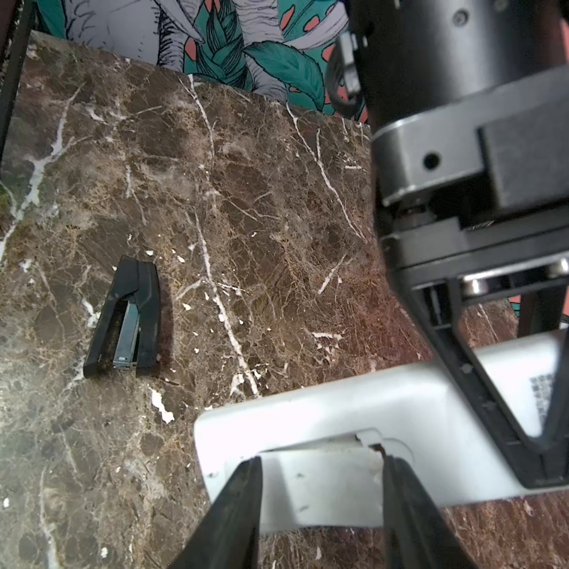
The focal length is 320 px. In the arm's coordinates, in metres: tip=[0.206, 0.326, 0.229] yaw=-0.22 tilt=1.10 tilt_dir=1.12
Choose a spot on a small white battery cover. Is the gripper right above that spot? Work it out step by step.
Small white battery cover: at (320, 492)
Spot straight below the gripper: (283, 485)
Error right in the picture ≈ 0.013 m
Error up in the picture ≈ -0.002 m
Picture right, in the arm's axes = (cos(yaw), sin(yaw)) = (cos(-0.22), sin(-0.22)) = (0.976, -0.218)
Picture up, in the arm's axes = (-sin(yaw), cos(yaw)) = (0.218, 0.976)
Move = error right · picture right + error up · picture up = 0.013 · (0.976, -0.218) + (-0.002) · (0.218, 0.976) = (0.012, -0.005) m
New position = tip + move = (0.206, 0.326) + (0.012, -0.005) = (0.218, 0.321) m
Length of the move = √(0.012² + (-0.005)²) = 0.013 m
Lined up (within 0.02 m)? 0.013 < 0.02, so yes
